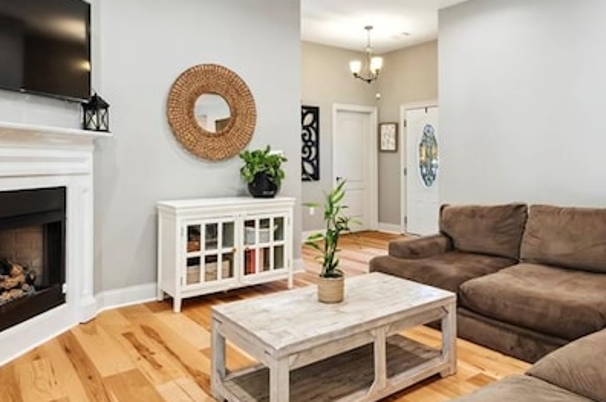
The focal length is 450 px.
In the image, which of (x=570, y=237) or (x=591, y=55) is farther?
(x=591, y=55)

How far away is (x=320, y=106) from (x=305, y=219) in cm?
166

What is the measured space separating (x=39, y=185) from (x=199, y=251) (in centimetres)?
119

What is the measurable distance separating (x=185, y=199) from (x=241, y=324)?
213 centimetres

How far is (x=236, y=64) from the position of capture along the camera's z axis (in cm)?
420

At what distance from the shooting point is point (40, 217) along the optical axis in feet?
9.95

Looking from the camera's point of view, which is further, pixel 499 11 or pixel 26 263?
pixel 499 11

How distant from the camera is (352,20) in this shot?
533 cm

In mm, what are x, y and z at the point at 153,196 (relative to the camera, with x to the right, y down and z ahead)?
(-1219, -51, 3862)

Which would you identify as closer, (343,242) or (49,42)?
(49,42)

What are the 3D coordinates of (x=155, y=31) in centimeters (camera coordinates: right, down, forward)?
(-121, -141, 376)

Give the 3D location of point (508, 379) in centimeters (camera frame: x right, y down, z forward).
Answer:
(72, 62, 158)

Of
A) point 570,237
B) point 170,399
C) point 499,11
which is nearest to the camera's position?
point 170,399

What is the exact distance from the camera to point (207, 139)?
4067 mm

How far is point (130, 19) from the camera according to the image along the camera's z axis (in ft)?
12.0

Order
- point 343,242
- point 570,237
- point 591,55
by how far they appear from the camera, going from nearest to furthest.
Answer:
point 570,237 → point 591,55 → point 343,242

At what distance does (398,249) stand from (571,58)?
225cm

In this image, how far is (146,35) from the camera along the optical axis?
3.72 meters

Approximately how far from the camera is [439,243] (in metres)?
3.63

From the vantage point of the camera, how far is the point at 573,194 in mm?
3763

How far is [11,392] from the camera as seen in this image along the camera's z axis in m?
2.45

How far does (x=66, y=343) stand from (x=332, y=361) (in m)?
1.75

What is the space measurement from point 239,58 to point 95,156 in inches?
60.8
